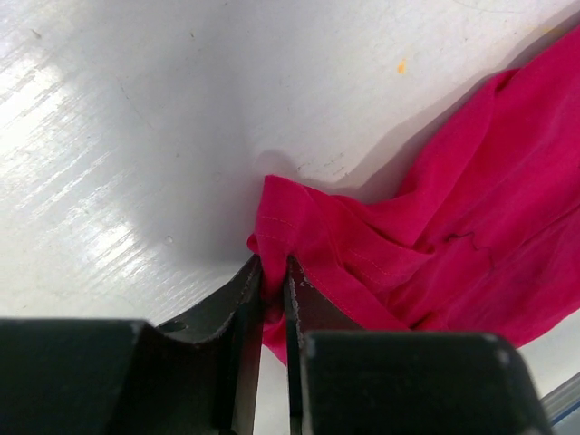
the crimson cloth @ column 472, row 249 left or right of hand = right
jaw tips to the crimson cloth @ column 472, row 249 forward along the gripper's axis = 2.7cm
